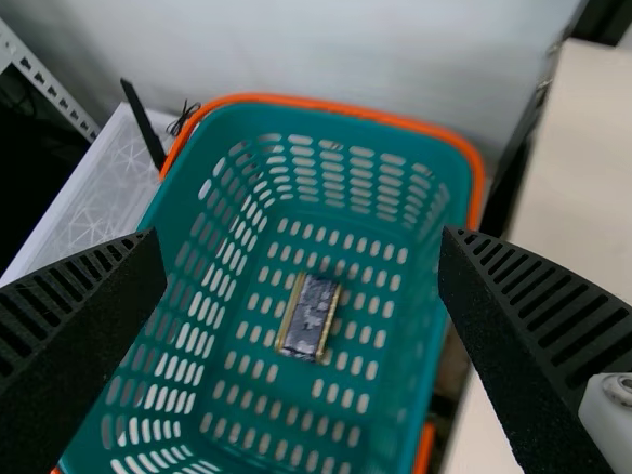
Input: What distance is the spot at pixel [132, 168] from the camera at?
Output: About 0.769 m.
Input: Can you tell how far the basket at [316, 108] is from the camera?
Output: About 0.424 m.
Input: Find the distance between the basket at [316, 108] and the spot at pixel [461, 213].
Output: About 0.184 m.
